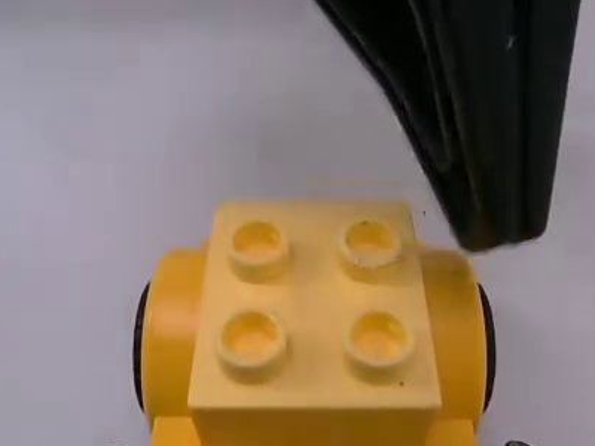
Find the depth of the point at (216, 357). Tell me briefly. I'd estimate 7.6 centimetres.
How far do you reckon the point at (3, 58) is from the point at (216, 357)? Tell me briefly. Close to 19.8 centimetres.
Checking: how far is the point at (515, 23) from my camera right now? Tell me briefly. Maybe 7.5 centimetres.
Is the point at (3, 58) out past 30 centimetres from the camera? no
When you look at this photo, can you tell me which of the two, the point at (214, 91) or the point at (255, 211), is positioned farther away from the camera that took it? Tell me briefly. The more distant is the point at (214, 91).
